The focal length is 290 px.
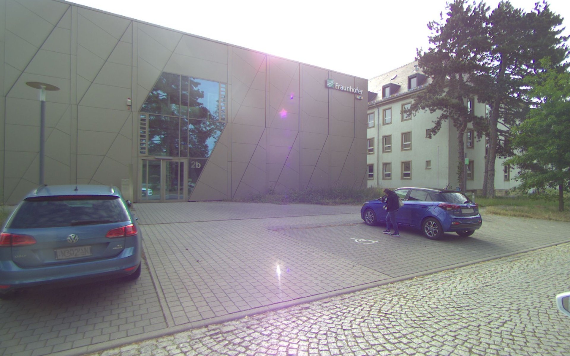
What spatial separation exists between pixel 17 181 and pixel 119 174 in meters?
4.19

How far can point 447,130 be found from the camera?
1231 inches

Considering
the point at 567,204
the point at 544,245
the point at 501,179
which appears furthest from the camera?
the point at 501,179

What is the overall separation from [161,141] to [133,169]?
78.7ft

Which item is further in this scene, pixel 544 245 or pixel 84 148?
pixel 84 148

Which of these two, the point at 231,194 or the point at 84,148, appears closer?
the point at 84,148

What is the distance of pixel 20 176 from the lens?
45.5 ft

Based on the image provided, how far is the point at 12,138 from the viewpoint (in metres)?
13.7

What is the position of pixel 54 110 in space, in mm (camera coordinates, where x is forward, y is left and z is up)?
(14523, 11581, 3342)

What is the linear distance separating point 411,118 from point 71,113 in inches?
1294

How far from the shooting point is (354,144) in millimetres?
24575

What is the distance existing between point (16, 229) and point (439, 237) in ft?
30.3

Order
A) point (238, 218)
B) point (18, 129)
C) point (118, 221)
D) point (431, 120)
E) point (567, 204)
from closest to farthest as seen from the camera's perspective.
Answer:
point (118, 221)
point (238, 218)
point (18, 129)
point (567, 204)
point (431, 120)

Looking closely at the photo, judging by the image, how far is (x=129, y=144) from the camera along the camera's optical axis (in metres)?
16.1

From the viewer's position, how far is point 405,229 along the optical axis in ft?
32.2

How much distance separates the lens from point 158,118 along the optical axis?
34612 millimetres

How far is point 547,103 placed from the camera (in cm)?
1583

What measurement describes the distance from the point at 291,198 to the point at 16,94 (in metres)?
14.9

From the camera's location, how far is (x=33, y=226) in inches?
137

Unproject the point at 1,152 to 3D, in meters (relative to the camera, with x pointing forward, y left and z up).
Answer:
(13.54, 13.24, 1.22)

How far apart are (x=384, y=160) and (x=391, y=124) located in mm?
4575

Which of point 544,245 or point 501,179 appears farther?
point 501,179

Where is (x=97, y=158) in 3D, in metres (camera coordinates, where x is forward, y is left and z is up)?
(15.45, 10.02, 1.11)
